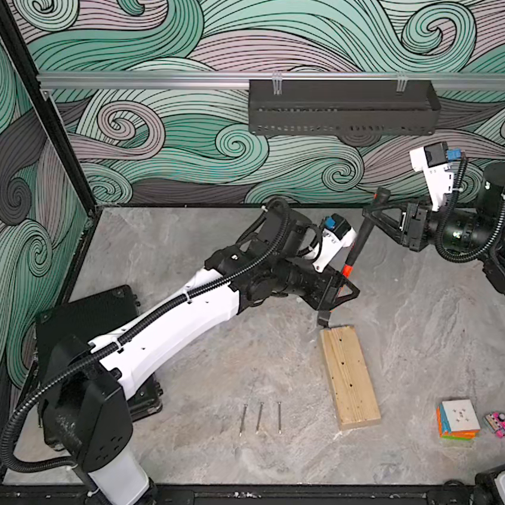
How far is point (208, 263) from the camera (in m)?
0.577
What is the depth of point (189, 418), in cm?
85.9
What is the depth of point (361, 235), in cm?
68.0
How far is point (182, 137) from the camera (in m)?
1.116
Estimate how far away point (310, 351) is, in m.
0.956
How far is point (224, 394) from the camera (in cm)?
88.9
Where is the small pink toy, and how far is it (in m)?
(497, 421), 0.829 m
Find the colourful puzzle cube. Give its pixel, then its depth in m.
(456, 422), 0.801 m
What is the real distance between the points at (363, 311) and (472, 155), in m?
0.514
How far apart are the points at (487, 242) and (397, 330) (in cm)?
51.0
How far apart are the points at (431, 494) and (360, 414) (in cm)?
17.5
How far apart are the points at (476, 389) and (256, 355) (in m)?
0.461
